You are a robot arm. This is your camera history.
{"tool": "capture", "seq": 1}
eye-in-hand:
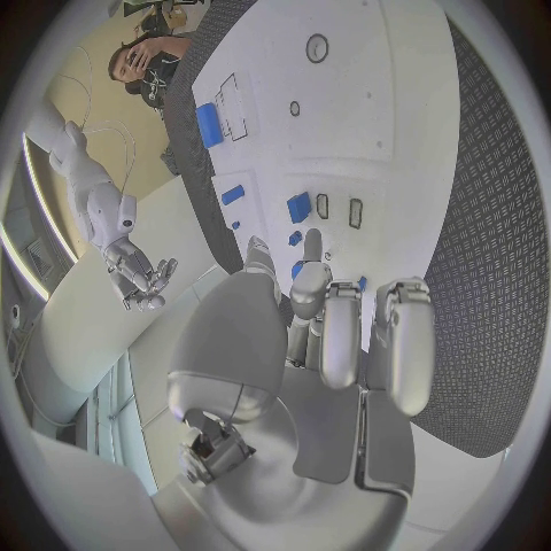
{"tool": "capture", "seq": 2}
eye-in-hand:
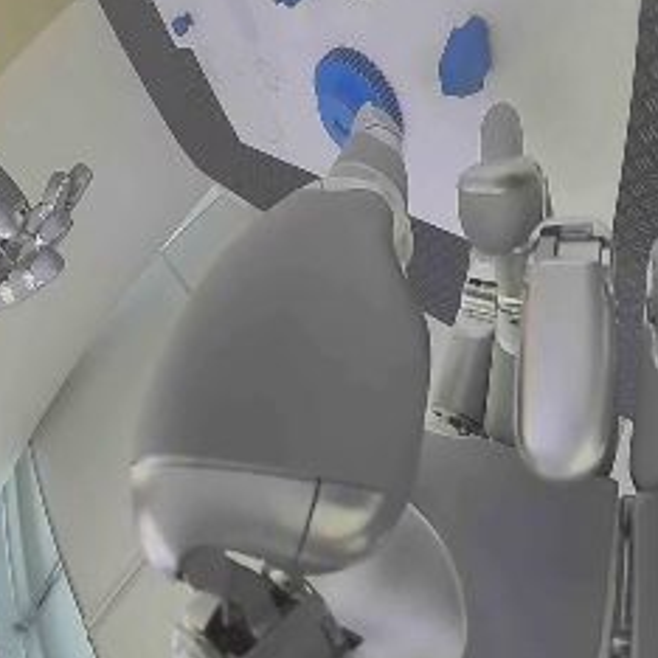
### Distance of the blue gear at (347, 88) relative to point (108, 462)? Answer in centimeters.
around 161.5 centimeters

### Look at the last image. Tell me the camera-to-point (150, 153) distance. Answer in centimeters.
around 141.9 centimeters

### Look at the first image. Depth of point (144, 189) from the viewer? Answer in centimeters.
around 155.1 centimeters

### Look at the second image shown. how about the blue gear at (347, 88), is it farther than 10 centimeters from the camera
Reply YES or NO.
YES

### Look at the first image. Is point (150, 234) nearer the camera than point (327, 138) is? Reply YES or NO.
NO

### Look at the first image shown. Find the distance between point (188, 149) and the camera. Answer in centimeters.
around 35.1 centimeters

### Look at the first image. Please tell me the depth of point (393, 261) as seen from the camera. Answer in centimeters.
around 13.1 centimeters

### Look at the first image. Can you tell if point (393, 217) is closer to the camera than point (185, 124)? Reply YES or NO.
YES

